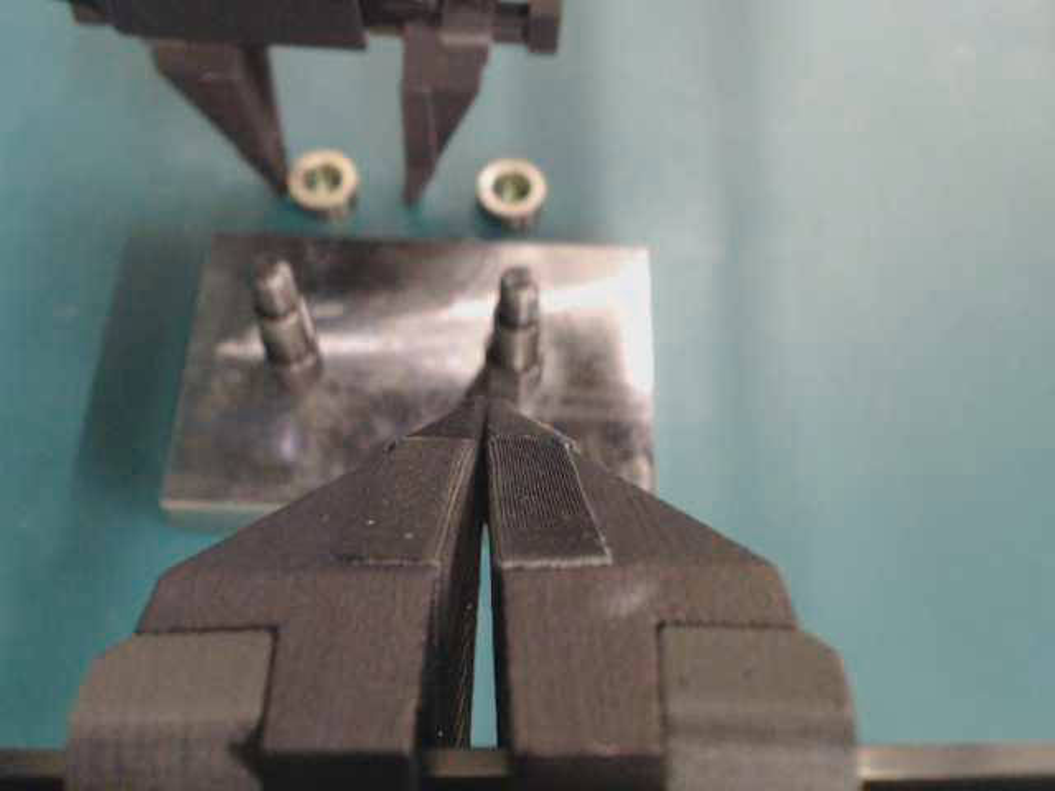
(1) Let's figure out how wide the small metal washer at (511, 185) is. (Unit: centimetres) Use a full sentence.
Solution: To grasp the small metal washer at (511, 185), the gripper must open about 2.5 cm.
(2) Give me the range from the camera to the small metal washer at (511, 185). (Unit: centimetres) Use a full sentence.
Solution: Relative to the camera, the small metal washer at (511, 185) sits at a depth of 39.2 cm.
